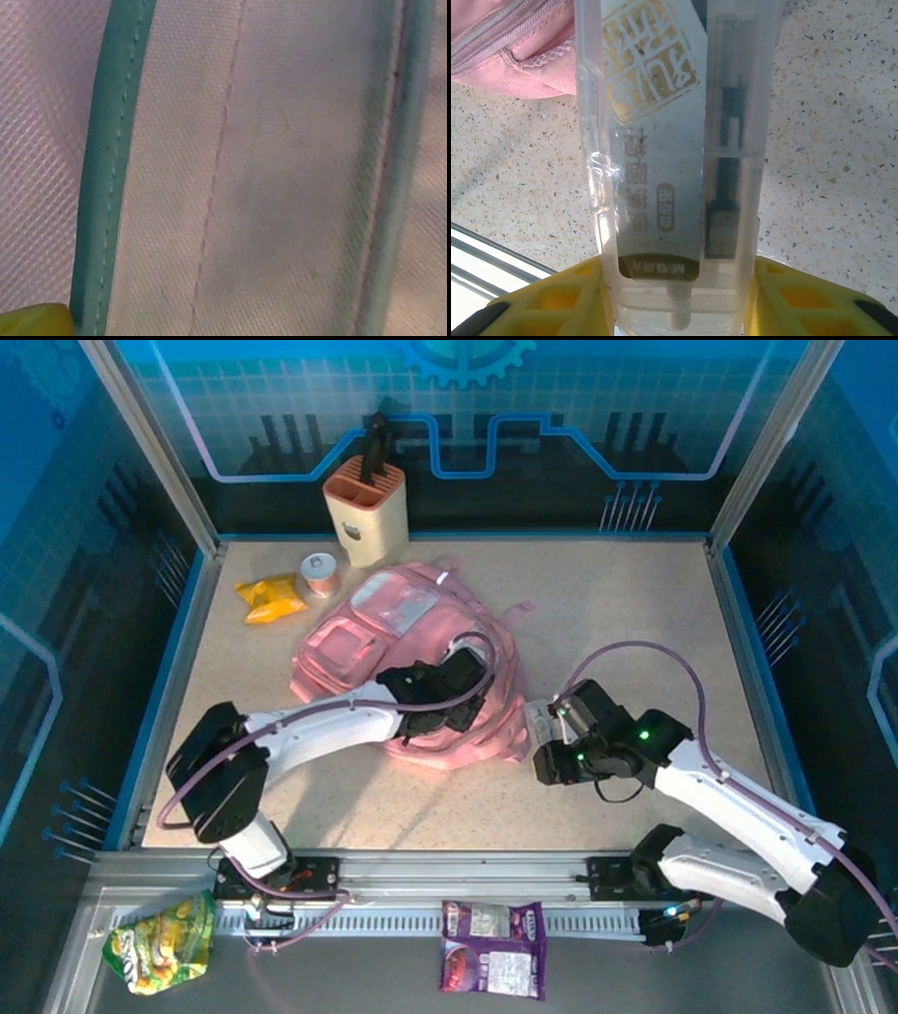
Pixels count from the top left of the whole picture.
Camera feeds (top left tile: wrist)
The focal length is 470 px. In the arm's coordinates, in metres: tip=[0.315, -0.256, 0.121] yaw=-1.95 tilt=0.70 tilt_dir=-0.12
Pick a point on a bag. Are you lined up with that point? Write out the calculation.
Bag: at (258, 171)
Spot straight below the gripper: (267, 329)
Gap right in the image ≈ 0.000 m
Gap up in the image ≈ 0.031 m
Image right, in the arm's axes = (cos(yaw), sin(yaw)) = (cos(-1.95), sin(-1.95)) = (-0.370, -0.929)
Image up, in the arm's axes = (-sin(yaw), cos(yaw)) = (0.929, -0.370)
Move = gap right × image right + gap up × image up = 0.000 × (-0.370, -0.929) + 0.031 × (0.929, -0.370) = (0.029, -0.011) m
New position = tip + move = (0.315, -0.256) + (0.029, -0.011) = (0.344, -0.267) m
Distance to move = √(0.029² + (-0.011)²) = 0.031 m
Lined up (within 0.02 m)? 0.031 ≥ 0.02, so no
